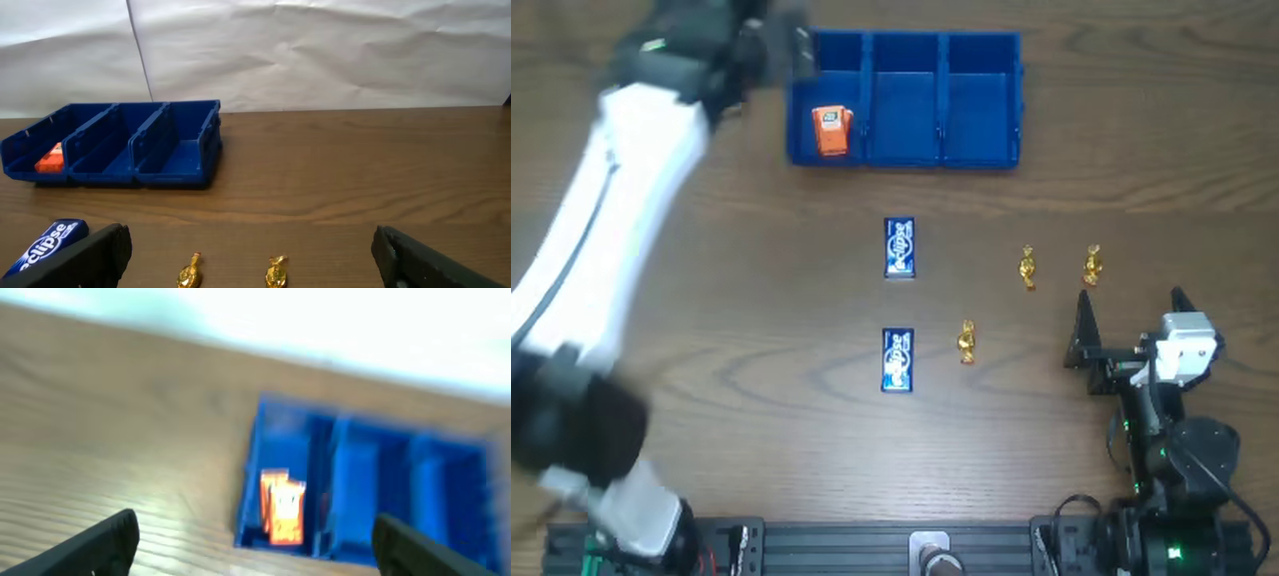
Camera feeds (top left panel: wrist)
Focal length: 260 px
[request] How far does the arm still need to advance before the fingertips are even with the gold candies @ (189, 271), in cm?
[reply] roughly 9.4cm
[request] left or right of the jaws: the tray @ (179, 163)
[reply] left
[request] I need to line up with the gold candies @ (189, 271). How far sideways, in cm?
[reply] left 6.6cm
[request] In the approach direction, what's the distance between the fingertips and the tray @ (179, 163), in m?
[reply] roughly 0.298m
